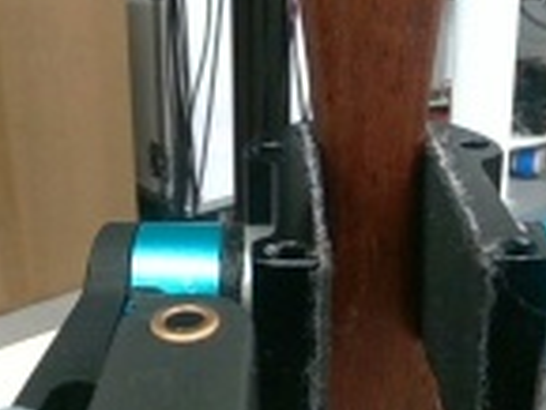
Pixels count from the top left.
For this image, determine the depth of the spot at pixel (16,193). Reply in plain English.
Depth: 1.89 m.

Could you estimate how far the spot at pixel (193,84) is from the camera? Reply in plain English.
The camera is 1.45 m from the spot at pixel (193,84).

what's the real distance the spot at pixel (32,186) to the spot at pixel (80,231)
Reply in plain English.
Around 0.18 m, point to point.

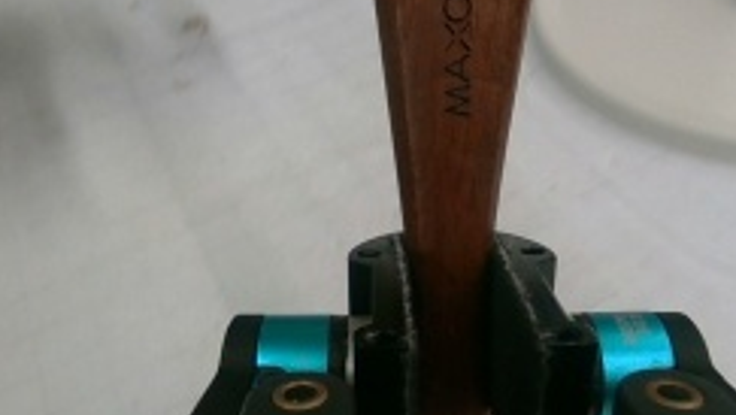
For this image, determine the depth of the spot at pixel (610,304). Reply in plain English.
Depth: 0.22 m.

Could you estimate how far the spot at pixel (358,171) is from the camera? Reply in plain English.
The camera is 0.28 m from the spot at pixel (358,171).

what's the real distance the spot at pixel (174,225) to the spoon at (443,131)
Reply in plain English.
Around 0.21 m, point to point.

